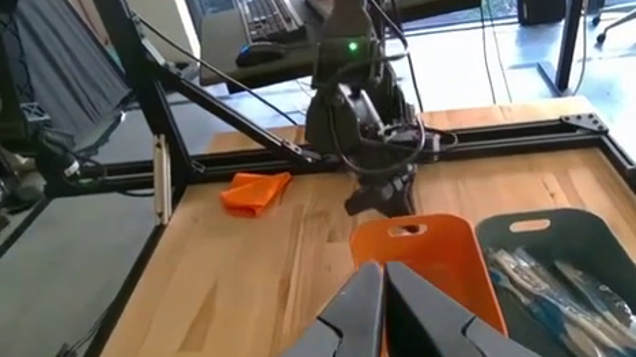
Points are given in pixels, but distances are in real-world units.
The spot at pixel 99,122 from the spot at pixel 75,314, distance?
170.1 centimetres
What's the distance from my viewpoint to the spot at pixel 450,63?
313.6 centimetres
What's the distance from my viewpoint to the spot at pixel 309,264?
61.2 centimetres
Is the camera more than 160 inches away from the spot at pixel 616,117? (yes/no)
no
